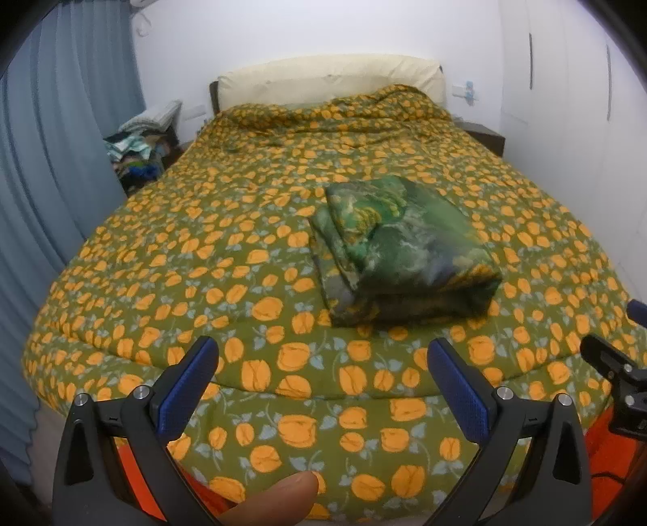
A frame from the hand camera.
depth to the point at <521, 276> (centimetres): 39.4
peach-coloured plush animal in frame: no
the point at <346, 83> or the green patterned garment in front: green patterned garment
